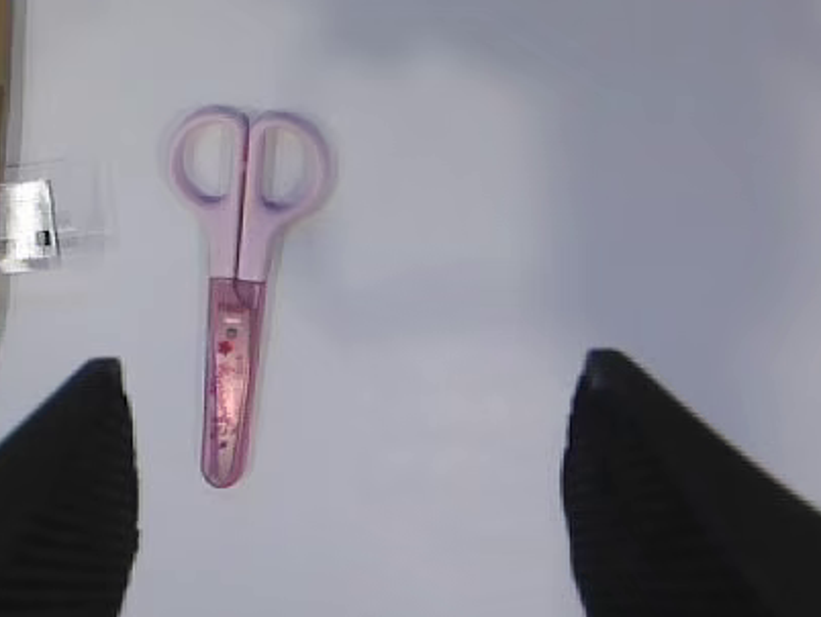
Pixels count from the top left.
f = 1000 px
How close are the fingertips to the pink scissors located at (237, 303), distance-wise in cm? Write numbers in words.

Twenty-one centimetres.

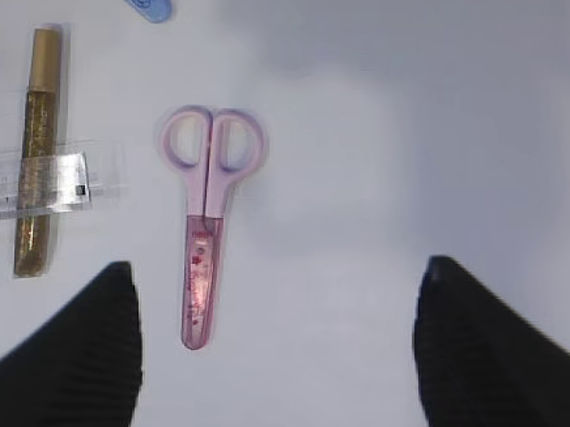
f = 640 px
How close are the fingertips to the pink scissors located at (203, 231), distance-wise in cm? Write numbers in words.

Twenty-one centimetres.

